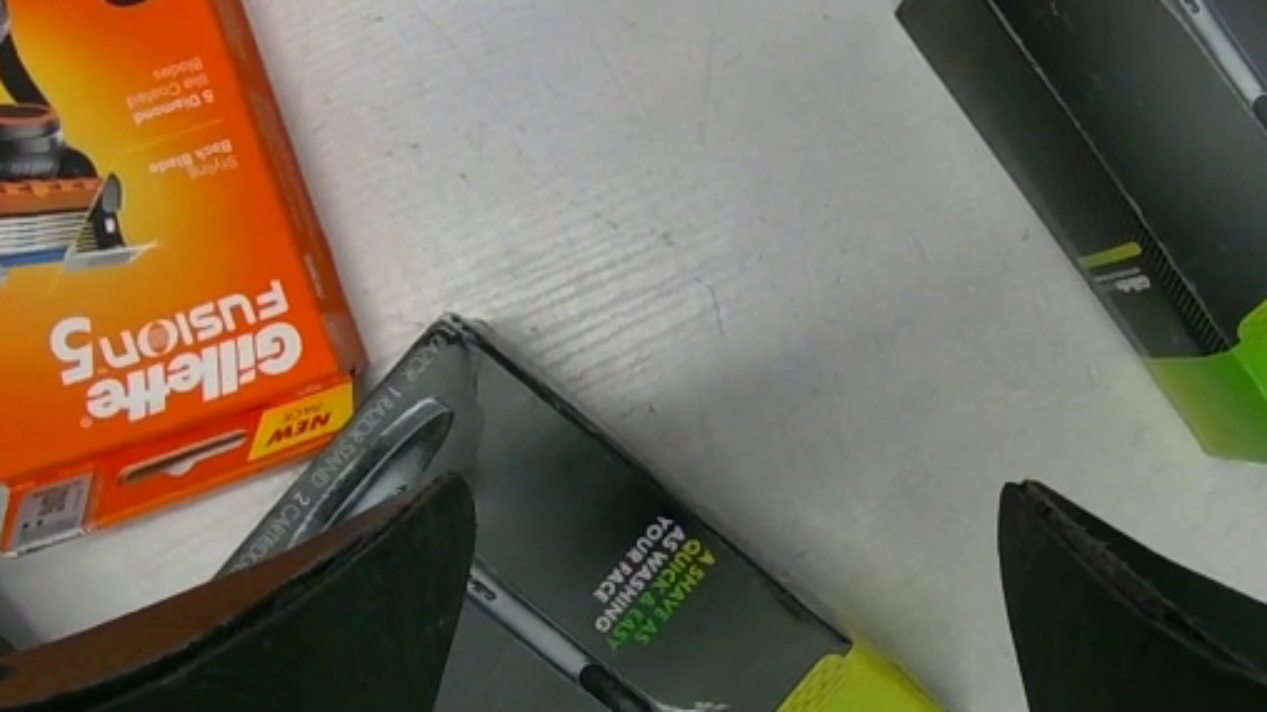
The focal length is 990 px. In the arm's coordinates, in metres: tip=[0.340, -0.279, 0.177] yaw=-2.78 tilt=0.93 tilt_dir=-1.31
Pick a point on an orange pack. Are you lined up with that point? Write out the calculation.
Orange pack: pixel (163, 316)
Where the gripper would land if lowered straight down: (696, 455)
Error right in the picture ≈ -0.147 m
Error up in the picture ≈ 0.038 m
Picture right, in the arm's axes = (cos(yaw), sin(yaw)) = (cos(-2.78), sin(-2.78)) = (-0.935, -0.354)
Picture up, in the arm's axes = (-sin(yaw), cos(yaw)) = (0.354, -0.935)
Move = error right × picture right + error up × picture up = -0.147 × (-0.935, -0.354) + 0.038 × (0.354, -0.935) = (0.151, 0.017) m
New position = tip + move = (0.340, -0.279) + (0.151, 0.017) = (0.491, -0.262) m
Length of the move = √(0.151² + 0.017²) = 0.152 m
Lined up (within 0.02 m)? 0.152 ≥ 0.02, so no
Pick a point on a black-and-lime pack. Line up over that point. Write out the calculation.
Black-and-lime pack: pixel (1158, 33)
Where the gripper would land if lowered straight down: (696, 455)
Error right in the picture ≈ 0.120 m
Error up in the picture ≈ 0.117 m
Picture right, in the arm's axes = (cos(yaw), sin(yaw)) = (cos(-2.78), sin(-2.78)) = (-0.935, -0.354)
Picture up, in the arm's axes = (-sin(yaw), cos(yaw)) = (0.354, -0.935)
Move = error right × picture right + error up × picture up = 0.120 × (-0.935, -0.354) + 0.117 × (0.354, -0.935) = (-0.071, -0.152) m
New position = tip + move = (0.340, -0.279) + (-0.071, -0.152) = (0.269, -0.431) m
Length of the move = √((-0.071)² + (-0.152)²) = 0.168 m
Already lined up (within 0.02 m)? 0.168 ≥ 0.02, so no
